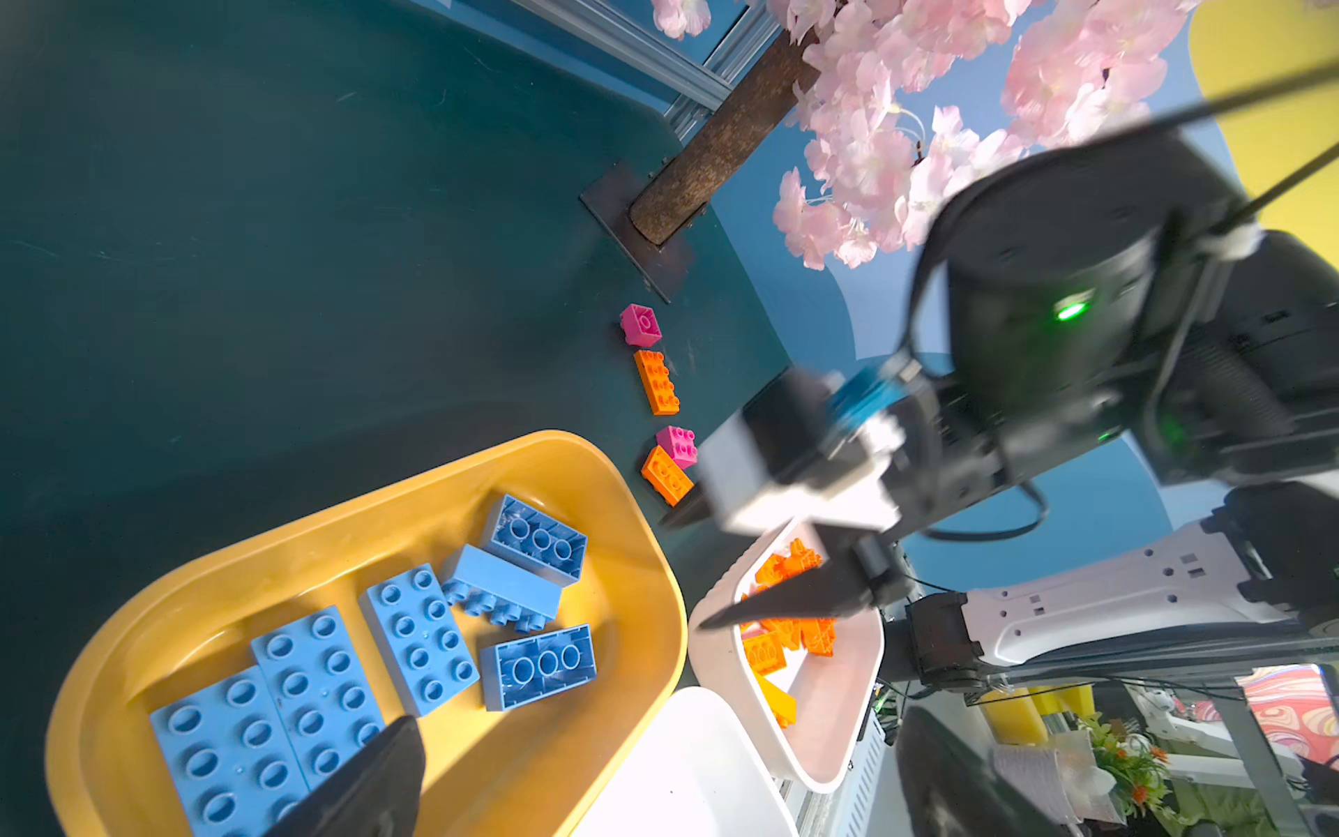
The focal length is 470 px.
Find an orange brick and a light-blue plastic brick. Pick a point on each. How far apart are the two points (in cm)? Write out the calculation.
Orange brick: pixel (653, 370), depth ~ 46.1 cm
Light-blue plastic brick: pixel (429, 664), depth ~ 22.9 cm
Difference across the image ~ 20.2 cm
Depth difference = 46.1 - 22.9 = 23.2 cm
Distance = sqrt(difference across the image**2 + depth difference**2) = sqrt(20.2**2 + 23.2**2) = 30.8 cm
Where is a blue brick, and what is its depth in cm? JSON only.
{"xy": [537, 667], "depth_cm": 27.2}
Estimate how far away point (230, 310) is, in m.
0.243
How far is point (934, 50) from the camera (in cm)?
37.2
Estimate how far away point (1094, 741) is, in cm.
80.8
